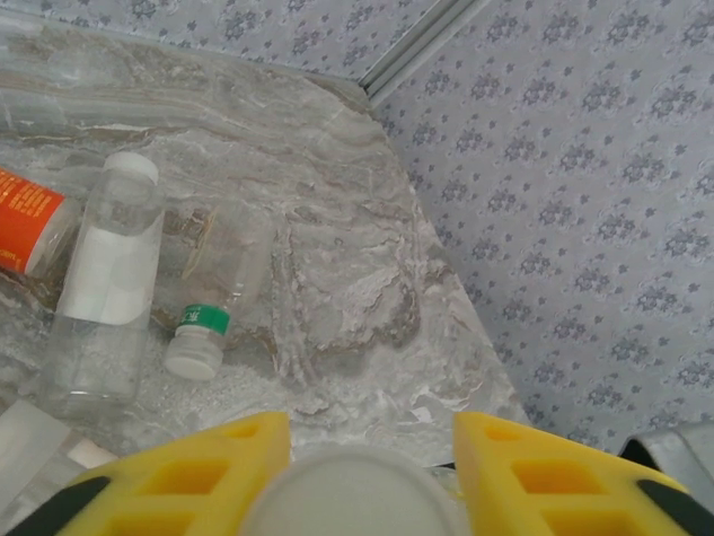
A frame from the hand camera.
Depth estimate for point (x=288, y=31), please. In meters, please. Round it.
0.60 m.
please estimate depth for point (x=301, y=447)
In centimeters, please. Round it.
41 cm.
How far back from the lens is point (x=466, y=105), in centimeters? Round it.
73 cm.
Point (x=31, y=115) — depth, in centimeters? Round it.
36 cm.
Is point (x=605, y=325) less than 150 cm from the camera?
Yes.
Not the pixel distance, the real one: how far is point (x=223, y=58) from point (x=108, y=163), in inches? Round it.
11 in.
